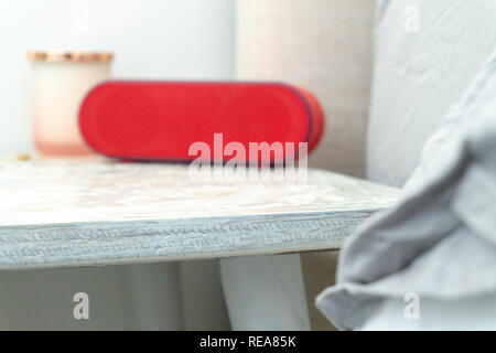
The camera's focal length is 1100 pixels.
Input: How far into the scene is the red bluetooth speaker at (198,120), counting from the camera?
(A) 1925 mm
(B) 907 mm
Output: (B) 907 mm
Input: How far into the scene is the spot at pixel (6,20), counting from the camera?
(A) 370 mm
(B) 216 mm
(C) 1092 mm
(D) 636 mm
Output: (C) 1092 mm
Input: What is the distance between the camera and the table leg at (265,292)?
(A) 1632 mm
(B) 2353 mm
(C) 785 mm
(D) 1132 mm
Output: (C) 785 mm
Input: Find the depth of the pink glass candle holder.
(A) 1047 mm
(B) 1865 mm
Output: (A) 1047 mm
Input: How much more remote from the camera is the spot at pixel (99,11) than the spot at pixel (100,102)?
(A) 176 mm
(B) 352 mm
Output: (A) 176 mm
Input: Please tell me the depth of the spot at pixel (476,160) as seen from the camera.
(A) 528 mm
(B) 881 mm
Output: (A) 528 mm
